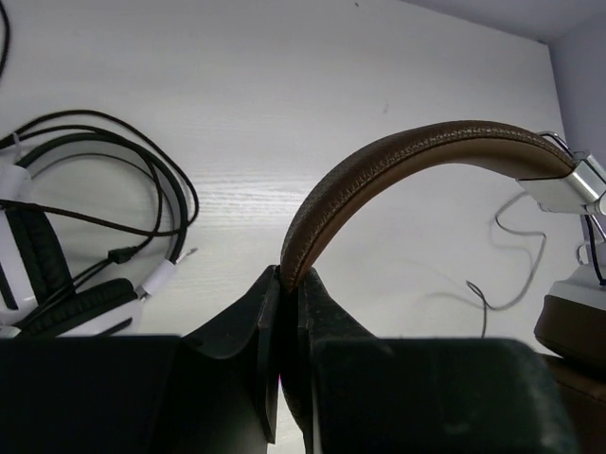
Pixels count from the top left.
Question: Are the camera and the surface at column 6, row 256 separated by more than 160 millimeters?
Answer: Yes

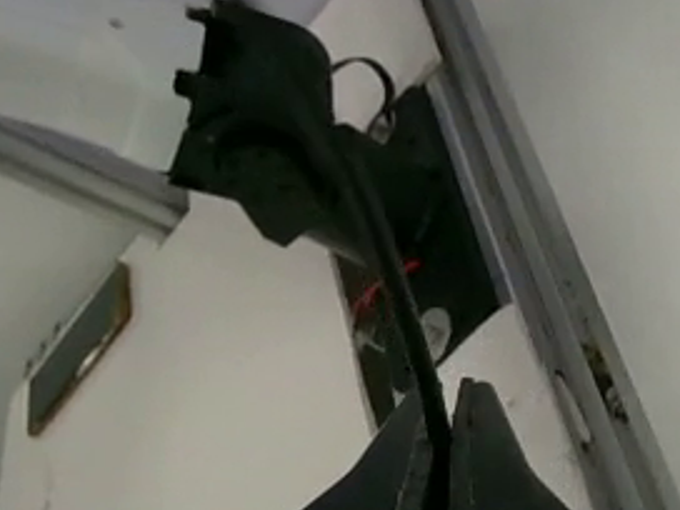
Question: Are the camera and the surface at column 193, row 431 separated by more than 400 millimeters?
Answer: Yes

